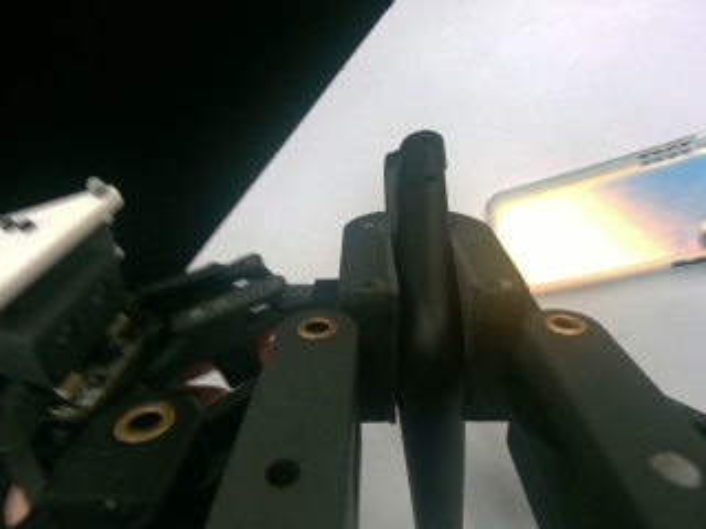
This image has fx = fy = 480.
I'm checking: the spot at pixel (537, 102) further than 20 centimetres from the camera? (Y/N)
Y
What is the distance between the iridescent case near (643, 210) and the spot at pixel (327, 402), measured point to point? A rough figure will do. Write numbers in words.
twenty-five centimetres
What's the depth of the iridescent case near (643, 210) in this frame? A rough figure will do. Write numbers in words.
twenty-five centimetres
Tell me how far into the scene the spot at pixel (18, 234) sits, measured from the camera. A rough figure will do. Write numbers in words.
fifteen centimetres
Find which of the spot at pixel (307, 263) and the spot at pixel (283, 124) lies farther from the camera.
the spot at pixel (283, 124)
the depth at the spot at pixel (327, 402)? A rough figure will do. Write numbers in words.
six centimetres
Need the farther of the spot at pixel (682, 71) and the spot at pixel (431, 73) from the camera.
the spot at pixel (431, 73)
